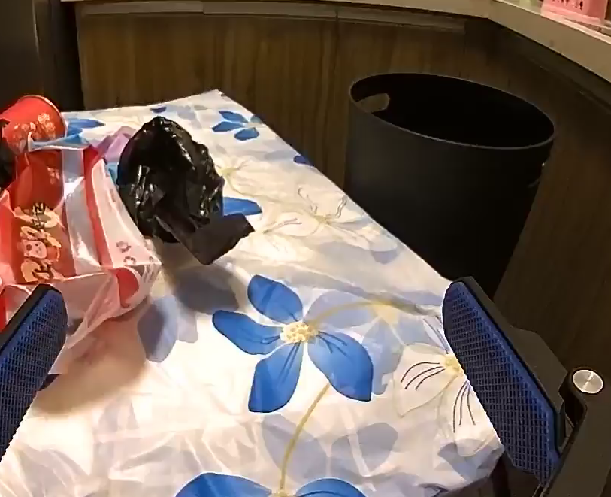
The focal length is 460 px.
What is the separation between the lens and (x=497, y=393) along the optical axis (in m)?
0.090

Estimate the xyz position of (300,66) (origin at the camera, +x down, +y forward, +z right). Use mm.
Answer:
(-397, 951, -7)

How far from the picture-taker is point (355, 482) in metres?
0.224

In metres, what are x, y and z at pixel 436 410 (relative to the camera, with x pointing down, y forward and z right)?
(0.099, 0.256, 0.079)

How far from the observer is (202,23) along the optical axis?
2.921ft

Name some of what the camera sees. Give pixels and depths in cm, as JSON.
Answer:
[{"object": "dark round bin", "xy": [449, 171], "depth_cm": 36.7}, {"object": "small black bag", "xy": [174, 182], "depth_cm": 32.5}, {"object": "curved counter", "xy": [583, 41], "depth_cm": 50.7}, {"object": "red-and-white bag", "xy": [65, 253], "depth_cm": 24.9}]

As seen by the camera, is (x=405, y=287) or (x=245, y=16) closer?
(x=405, y=287)

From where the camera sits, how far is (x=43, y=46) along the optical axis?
0.805 m

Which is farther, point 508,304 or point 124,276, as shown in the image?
point 508,304

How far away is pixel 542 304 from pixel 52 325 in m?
0.768

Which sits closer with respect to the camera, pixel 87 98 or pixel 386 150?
pixel 386 150

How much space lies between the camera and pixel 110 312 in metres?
0.219

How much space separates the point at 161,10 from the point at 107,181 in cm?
77.7

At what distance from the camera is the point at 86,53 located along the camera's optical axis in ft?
3.029

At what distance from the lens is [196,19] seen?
0.885 meters

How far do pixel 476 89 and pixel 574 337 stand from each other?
1.298ft

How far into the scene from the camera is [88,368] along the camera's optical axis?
0.244 meters

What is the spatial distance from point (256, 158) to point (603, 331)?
0.517 metres
